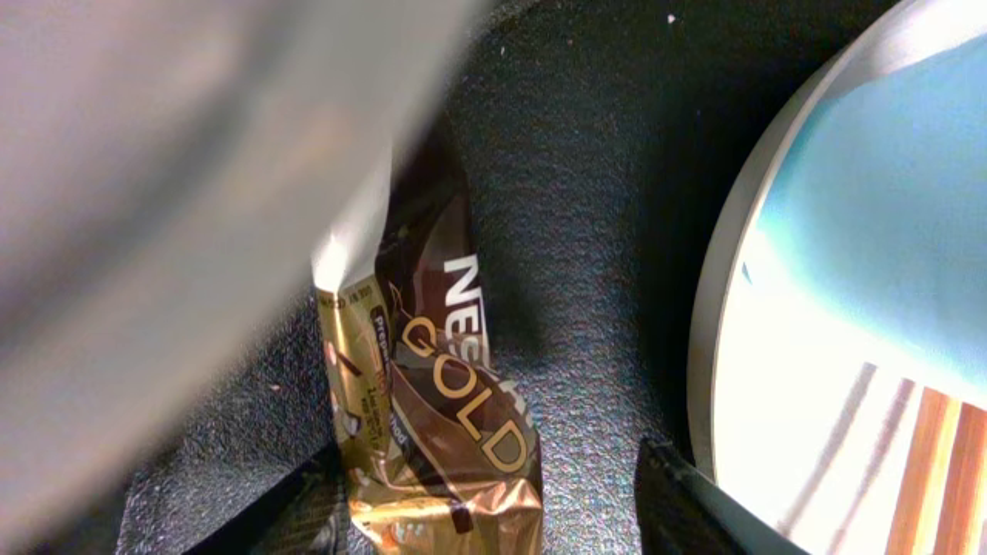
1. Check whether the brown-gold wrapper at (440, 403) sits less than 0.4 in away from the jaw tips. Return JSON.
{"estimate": false}
